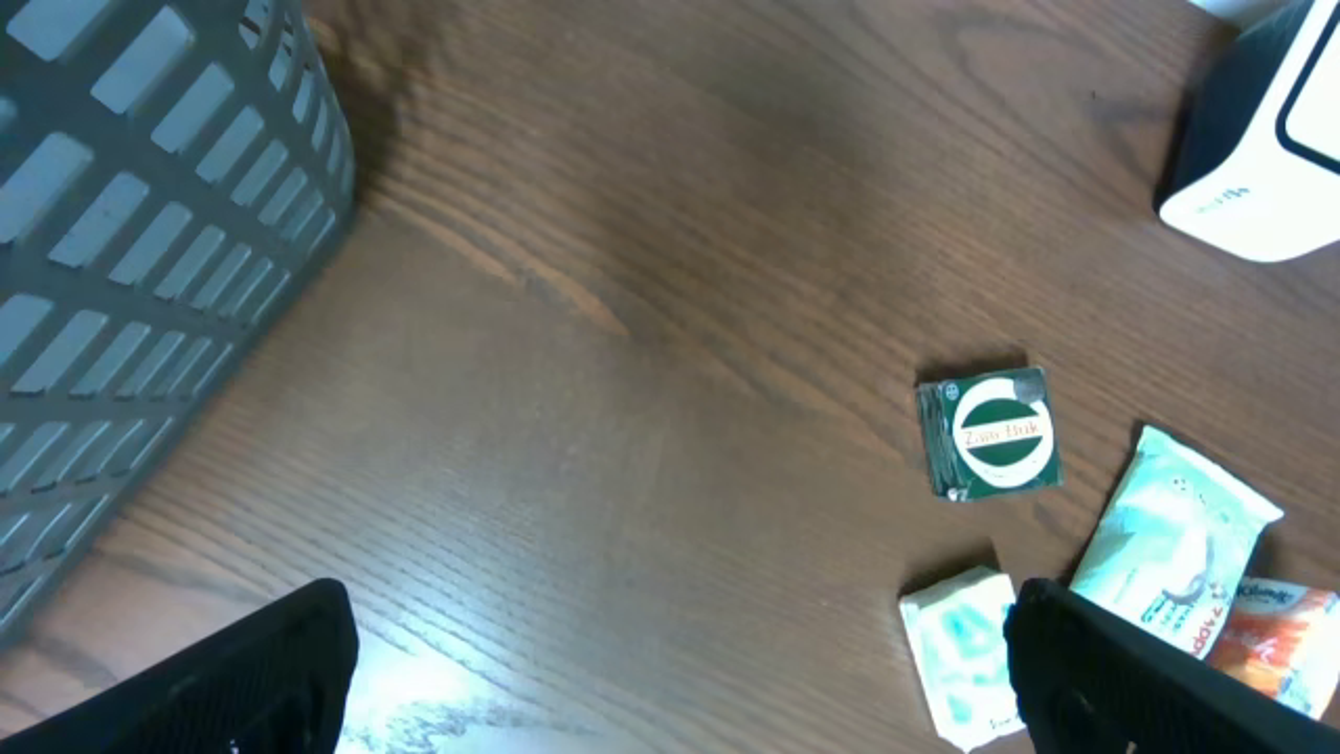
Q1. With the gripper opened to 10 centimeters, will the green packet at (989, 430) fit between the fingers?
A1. yes

